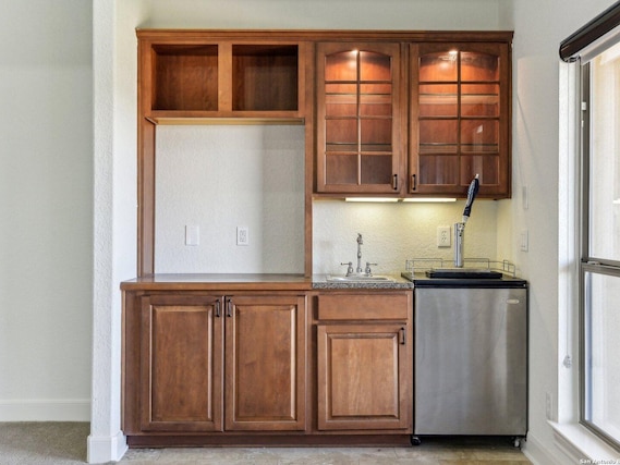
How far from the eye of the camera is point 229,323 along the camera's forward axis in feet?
8.54

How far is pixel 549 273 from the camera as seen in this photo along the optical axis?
234 cm

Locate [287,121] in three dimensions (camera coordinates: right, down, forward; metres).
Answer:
(-0.14, -0.68, 3.03)

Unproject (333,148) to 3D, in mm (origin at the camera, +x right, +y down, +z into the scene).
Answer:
(140, -487, 2878)

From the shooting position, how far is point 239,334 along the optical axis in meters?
2.60

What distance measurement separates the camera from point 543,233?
7.91 ft

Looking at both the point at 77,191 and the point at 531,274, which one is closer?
the point at 531,274

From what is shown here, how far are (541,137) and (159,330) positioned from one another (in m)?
2.18

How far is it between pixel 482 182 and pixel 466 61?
706 mm

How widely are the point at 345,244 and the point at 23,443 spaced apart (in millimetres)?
2128

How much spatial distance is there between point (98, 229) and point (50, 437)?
1.26 meters

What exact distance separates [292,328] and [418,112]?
4.63 ft

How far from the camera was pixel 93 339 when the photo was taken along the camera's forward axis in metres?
2.56

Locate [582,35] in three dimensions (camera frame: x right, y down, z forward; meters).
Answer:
(1.13, -0.82, 2.03)

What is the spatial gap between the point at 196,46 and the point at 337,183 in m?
1.15

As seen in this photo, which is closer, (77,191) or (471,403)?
(471,403)

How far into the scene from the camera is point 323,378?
259cm

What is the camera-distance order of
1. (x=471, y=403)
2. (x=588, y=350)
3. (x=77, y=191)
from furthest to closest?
1. (x=77, y=191)
2. (x=471, y=403)
3. (x=588, y=350)

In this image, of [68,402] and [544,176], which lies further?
[68,402]

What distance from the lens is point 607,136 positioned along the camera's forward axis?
2086 millimetres

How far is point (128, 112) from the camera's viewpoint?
2.73 m

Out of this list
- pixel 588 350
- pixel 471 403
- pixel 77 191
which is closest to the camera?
pixel 588 350

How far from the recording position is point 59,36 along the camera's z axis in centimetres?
309
